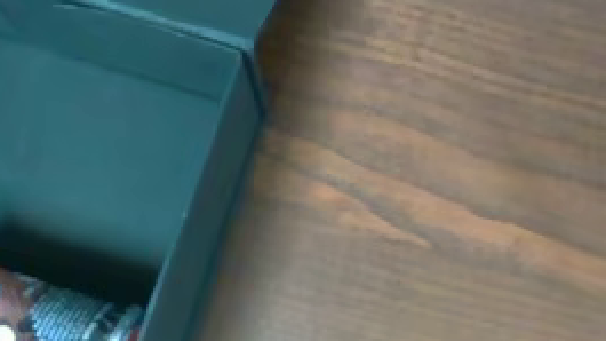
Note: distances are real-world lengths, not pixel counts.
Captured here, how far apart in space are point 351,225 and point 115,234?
0.108 metres

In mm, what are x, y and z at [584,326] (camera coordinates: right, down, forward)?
(120, 67, 327)

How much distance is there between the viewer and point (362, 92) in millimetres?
352

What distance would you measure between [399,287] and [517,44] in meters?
0.127

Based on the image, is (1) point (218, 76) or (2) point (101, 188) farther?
(2) point (101, 188)

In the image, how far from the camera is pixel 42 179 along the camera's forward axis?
1.127 ft

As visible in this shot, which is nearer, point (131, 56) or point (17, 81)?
point (131, 56)

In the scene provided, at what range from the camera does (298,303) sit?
331 mm

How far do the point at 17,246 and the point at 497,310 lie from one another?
219mm

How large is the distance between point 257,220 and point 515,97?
0.433 feet

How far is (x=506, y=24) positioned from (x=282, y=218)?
0.460 feet

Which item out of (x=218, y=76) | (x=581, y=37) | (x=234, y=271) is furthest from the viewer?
(x=581, y=37)

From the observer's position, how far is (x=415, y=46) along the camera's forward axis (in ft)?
1.170

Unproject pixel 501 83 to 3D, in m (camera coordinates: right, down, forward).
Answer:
(0.091, -0.040, 0.352)

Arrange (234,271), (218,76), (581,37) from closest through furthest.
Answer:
(218,76) < (234,271) < (581,37)

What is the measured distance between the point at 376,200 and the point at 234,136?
8.1 cm

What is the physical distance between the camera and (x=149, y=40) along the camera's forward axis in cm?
29.3

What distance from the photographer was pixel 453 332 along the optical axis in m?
0.328

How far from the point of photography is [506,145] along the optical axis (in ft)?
1.133

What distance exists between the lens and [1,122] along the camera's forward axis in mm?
350

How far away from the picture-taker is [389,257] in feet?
1.100

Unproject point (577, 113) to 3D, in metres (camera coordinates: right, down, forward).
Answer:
(0.124, -0.026, 0.348)
